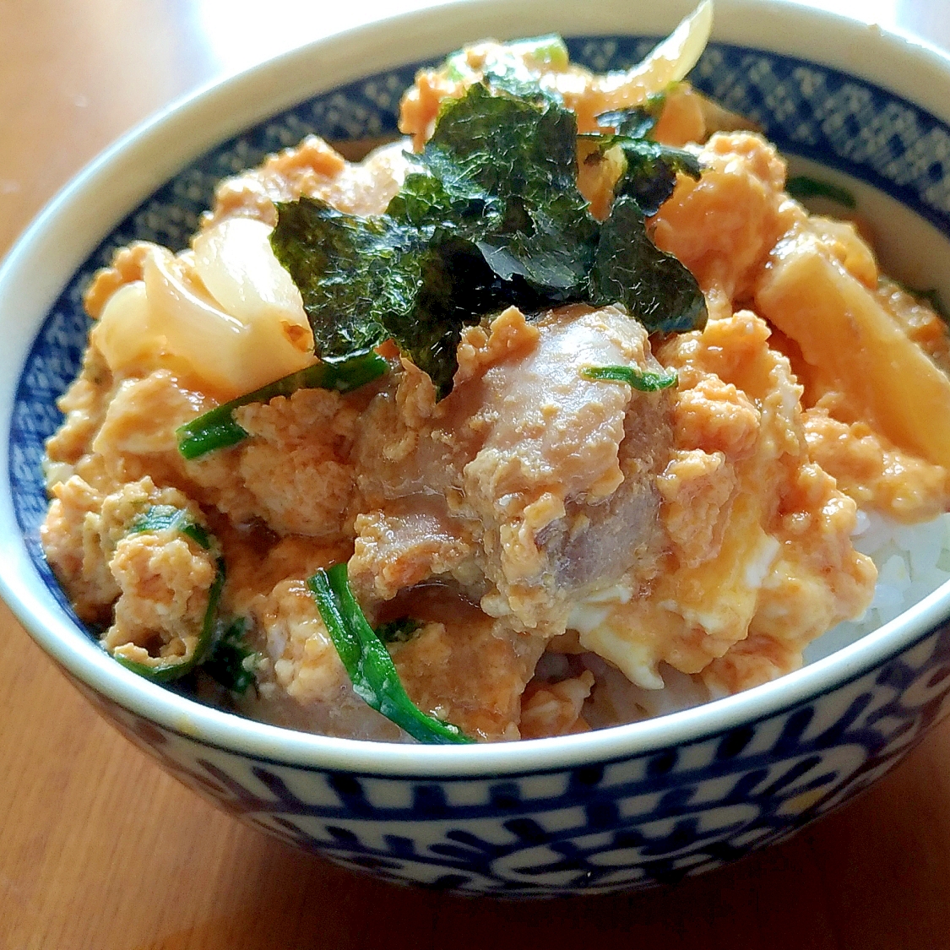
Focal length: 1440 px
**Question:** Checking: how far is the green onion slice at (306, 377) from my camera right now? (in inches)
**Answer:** 7.6

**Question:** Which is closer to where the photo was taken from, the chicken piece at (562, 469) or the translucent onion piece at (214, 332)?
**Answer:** chicken piece

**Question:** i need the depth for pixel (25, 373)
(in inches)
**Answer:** 8.6

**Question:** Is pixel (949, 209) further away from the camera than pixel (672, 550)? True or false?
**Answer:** True

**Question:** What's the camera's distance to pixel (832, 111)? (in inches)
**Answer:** 9.4

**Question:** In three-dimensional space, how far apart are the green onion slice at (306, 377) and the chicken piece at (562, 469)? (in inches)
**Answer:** 1.8

